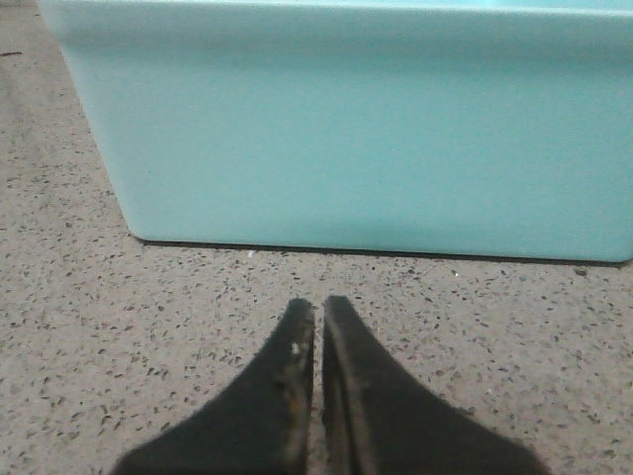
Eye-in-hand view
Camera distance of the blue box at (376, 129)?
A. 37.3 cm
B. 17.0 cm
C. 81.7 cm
B.
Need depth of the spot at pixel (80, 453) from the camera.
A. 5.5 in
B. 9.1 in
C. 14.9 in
A.
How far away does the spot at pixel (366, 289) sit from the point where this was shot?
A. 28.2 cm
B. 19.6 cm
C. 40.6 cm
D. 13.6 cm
B.
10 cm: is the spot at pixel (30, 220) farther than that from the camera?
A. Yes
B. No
A.
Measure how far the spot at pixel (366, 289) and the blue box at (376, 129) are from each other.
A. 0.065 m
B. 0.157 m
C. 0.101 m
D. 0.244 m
A.
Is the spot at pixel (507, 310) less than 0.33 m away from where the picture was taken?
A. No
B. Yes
B.
